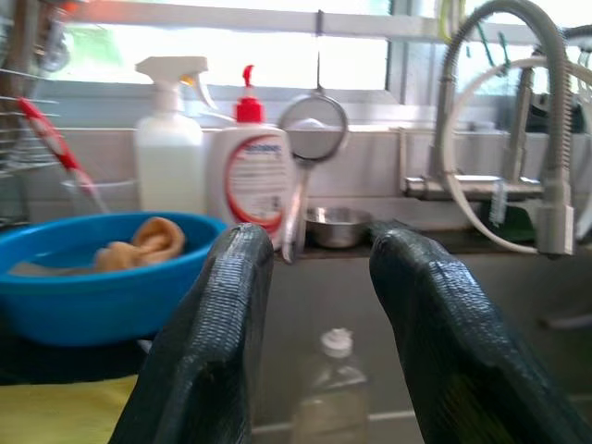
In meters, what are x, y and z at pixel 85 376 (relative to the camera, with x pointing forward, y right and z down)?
(0.202, -0.114, 0.084)

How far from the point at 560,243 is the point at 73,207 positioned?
0.439 metres

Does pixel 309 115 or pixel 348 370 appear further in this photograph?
pixel 309 115

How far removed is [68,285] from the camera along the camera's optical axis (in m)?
0.204

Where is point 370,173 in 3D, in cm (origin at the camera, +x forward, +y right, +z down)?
(46.0, 8.8, -5.6)

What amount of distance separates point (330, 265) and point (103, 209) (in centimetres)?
24.8

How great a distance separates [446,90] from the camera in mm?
405

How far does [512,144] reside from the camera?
1.396ft

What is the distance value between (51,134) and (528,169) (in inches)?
19.91

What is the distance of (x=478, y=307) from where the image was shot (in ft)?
0.205

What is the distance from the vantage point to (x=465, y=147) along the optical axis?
474 millimetres

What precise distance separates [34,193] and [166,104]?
18.6 centimetres

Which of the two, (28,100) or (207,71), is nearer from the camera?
(28,100)

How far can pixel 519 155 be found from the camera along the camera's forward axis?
425 millimetres

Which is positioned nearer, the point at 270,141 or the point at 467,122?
the point at 270,141

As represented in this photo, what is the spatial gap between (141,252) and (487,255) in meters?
0.362

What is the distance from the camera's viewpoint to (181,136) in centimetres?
38.0

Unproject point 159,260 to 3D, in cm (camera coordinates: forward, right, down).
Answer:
(28.0, -10.3, 3.1)

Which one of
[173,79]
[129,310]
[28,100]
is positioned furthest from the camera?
[173,79]

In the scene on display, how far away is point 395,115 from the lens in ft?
1.727

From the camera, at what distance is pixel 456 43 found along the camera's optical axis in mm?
386

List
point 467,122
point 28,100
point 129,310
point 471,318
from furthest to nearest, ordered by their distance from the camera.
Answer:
point 467,122
point 28,100
point 129,310
point 471,318

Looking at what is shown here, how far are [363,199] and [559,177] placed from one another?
0.232 meters
